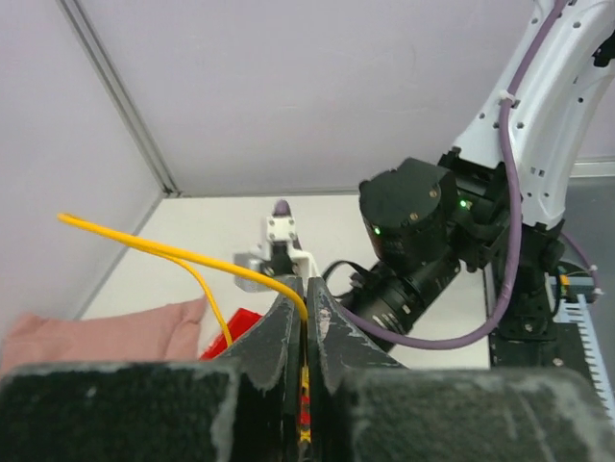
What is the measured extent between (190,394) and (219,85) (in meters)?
0.881

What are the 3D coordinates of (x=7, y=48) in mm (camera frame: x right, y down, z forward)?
(-488, -296, 673)

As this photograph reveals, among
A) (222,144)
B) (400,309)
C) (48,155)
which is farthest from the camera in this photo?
(222,144)

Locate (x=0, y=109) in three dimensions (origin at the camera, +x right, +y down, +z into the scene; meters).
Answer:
(-0.493, -0.195, 0.664)

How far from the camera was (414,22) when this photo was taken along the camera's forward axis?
0.684 metres

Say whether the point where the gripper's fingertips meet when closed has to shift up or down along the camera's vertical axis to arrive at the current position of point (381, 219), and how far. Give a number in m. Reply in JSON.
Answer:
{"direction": "up", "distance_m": 0.026}

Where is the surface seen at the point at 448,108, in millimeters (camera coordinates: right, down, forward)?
(263, -229, 772)

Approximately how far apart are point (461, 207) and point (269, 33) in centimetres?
56.8

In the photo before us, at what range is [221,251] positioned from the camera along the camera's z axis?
818 millimetres

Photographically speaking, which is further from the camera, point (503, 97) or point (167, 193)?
point (167, 193)

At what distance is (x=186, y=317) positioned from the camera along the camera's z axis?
685mm

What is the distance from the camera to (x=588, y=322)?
21.84 inches

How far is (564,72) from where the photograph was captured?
1.133ft

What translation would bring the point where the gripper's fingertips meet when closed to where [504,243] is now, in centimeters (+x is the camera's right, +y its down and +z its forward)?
(16.6, -0.8, 19.7)

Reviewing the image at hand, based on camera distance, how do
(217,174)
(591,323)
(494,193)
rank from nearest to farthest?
(494,193) < (591,323) < (217,174)

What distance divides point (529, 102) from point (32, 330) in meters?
0.781

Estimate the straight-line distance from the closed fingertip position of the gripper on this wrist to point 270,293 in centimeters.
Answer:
57.6

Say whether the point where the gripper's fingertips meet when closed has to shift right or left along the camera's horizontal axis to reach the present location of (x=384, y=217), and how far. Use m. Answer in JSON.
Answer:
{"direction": "right", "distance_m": 0.053}

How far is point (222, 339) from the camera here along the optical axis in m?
0.576

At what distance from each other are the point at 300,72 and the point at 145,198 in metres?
0.481

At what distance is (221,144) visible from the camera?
94.3 cm

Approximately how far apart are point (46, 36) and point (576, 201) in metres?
0.983

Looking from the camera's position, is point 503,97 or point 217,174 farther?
point 217,174

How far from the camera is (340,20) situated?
2.319 ft

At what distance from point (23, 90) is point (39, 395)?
0.846 meters

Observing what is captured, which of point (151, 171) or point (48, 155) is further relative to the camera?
point (151, 171)

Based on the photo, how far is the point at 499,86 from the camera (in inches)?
14.31
